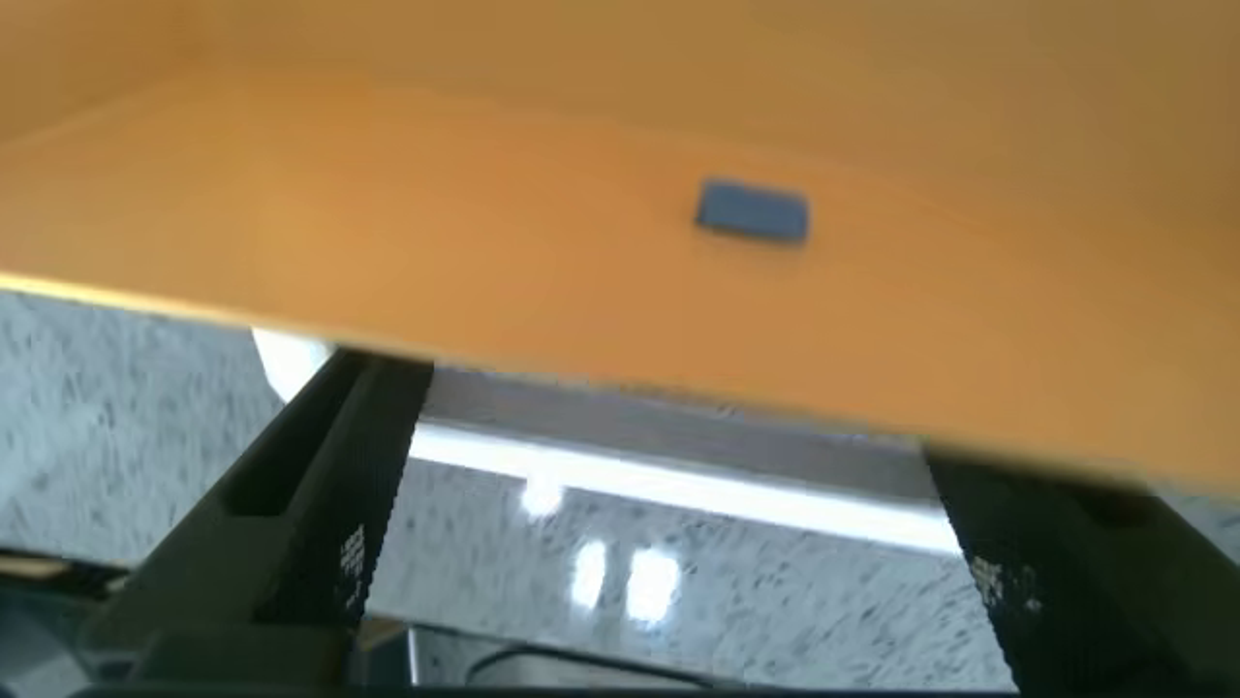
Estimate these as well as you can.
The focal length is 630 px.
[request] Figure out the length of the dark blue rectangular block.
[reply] 1.5 centimetres
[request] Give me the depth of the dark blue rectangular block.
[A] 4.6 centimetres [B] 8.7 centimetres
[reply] B
